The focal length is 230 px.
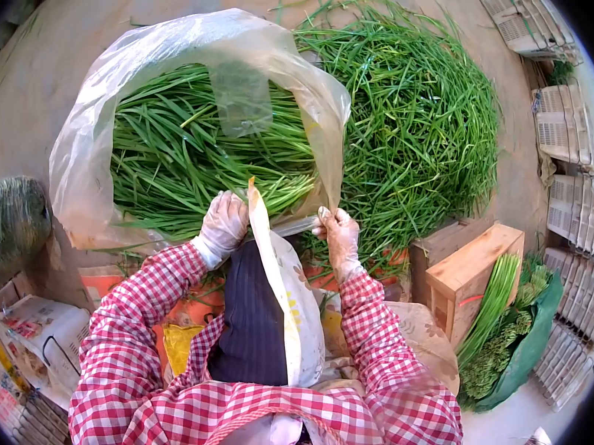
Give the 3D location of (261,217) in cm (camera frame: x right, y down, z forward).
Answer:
(-3.9, -0.5, 25.1)

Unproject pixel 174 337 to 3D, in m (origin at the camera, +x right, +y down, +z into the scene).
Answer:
(-0.280, 0.267, 0.420)

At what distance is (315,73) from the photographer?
348 mm

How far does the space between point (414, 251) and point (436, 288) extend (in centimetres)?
16.9

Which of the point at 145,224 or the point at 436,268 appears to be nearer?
the point at 145,224

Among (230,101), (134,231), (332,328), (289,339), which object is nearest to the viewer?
(289,339)

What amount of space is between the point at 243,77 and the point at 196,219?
0.266 meters

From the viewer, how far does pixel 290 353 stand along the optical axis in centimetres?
18.8

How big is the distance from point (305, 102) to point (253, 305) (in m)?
0.310

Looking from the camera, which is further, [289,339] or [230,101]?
[230,101]

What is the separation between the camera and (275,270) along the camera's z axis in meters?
0.225

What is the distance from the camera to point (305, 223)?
0.420 m

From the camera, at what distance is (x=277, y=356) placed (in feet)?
0.624

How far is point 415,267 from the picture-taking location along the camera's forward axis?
65.0 centimetres

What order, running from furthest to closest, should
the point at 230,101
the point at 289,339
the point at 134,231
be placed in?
the point at 134,231, the point at 230,101, the point at 289,339

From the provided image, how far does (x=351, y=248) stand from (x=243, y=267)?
185 mm

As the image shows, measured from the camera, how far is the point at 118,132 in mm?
316

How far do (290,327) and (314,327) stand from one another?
53 mm

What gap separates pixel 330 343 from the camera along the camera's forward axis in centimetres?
43.4

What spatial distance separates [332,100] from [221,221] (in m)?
0.305

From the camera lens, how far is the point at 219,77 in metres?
0.289

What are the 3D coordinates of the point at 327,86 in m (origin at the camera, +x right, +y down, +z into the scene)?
(0.061, -0.259, 0.376)

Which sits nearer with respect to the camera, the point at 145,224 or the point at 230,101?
the point at 230,101
